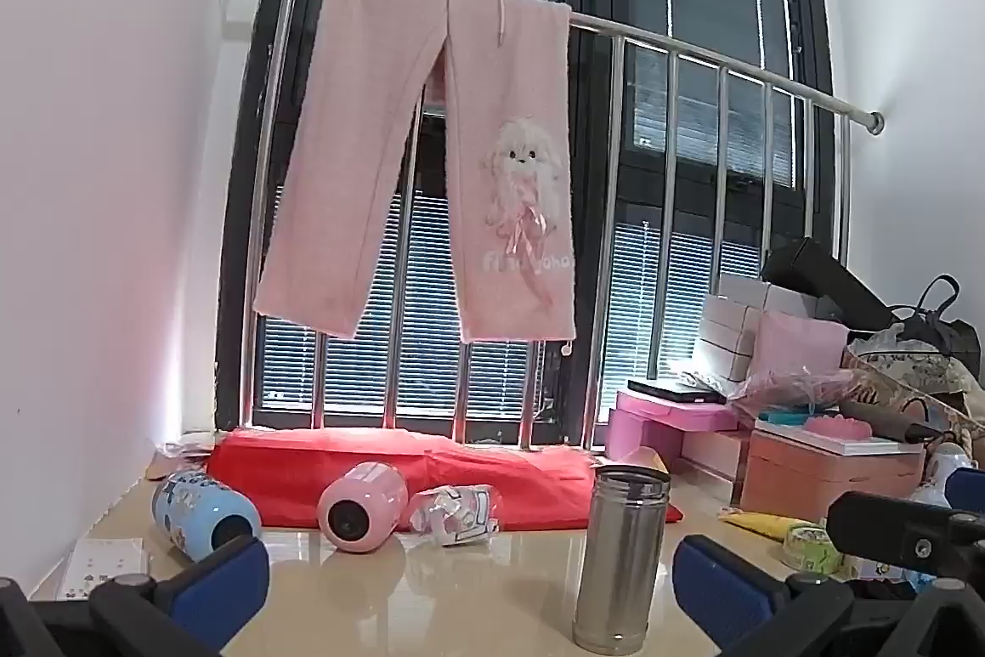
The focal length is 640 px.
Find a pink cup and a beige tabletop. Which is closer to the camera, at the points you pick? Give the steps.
Pink cup: at (359, 506), depth ≈ 64.8 cm
Beige tabletop: at (442, 608), depth ≈ 55.6 cm
Compare the depths: 55.6 < 64.8
Closer: beige tabletop
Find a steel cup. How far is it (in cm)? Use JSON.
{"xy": [620, 557], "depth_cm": 48.2}
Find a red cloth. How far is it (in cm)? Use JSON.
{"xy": [425, 468], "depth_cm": 91.5}
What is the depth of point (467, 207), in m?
1.07
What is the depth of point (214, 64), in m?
1.04
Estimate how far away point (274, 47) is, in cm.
100.0
